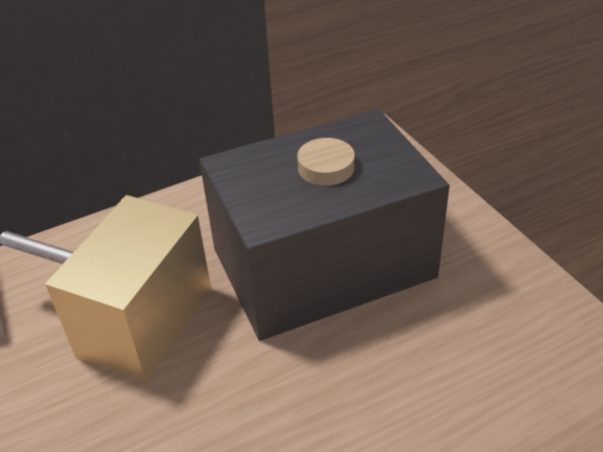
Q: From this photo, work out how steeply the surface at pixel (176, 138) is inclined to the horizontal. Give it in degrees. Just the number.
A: 90
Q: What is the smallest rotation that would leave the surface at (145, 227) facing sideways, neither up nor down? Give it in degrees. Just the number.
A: 90
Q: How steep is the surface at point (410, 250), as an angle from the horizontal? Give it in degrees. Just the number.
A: 90
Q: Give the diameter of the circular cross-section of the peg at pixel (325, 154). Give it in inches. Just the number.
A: 1
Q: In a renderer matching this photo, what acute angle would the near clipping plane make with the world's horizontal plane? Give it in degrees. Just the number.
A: 47
